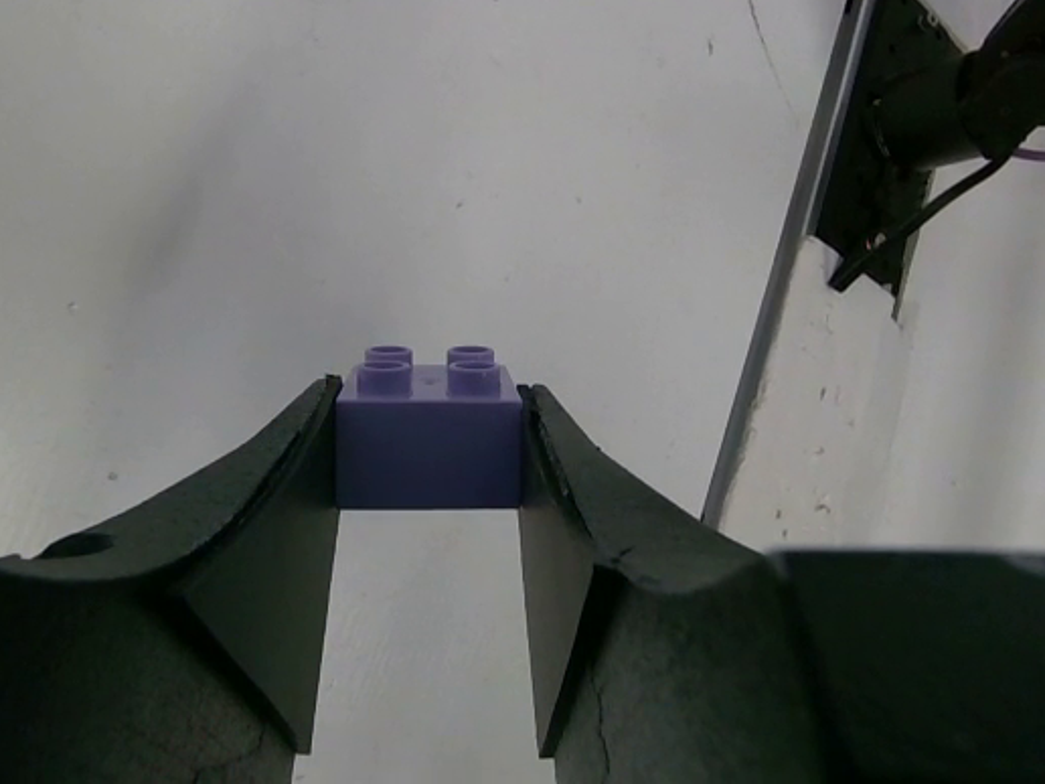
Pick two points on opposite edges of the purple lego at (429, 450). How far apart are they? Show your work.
Actual span: about 2.6 cm
Endpoints: (429, 365), (429, 507)
Span in the image = 507 - 365 = 142 px
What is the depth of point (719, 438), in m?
0.433
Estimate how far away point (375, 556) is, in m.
0.334
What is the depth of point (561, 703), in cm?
8.5
